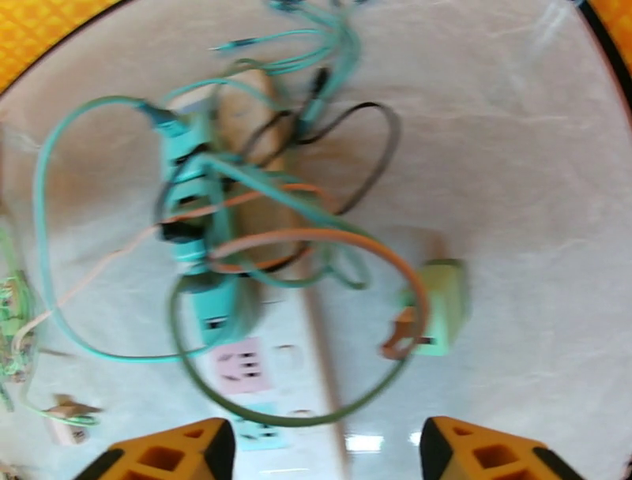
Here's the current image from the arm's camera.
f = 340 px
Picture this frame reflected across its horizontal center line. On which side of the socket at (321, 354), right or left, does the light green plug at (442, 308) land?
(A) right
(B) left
(A) right
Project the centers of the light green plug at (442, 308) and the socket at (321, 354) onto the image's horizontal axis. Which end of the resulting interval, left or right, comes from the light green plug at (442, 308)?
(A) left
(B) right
(B) right
